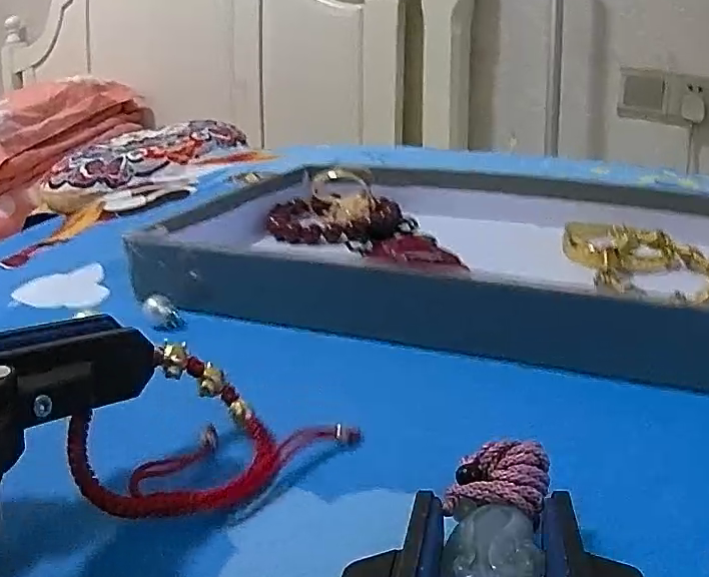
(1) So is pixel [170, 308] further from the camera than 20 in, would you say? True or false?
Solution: false
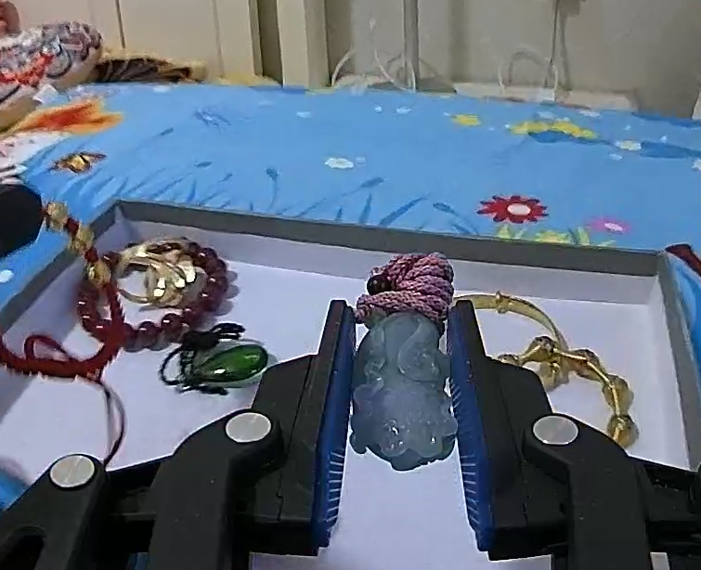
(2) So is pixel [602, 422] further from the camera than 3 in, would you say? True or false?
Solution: true
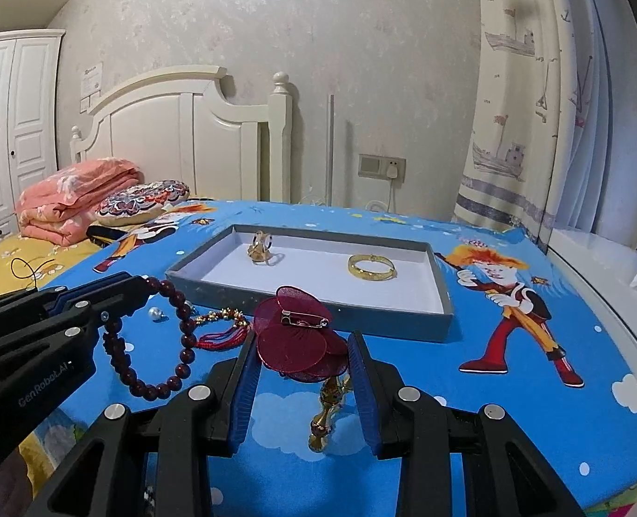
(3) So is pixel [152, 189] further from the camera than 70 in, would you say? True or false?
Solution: false
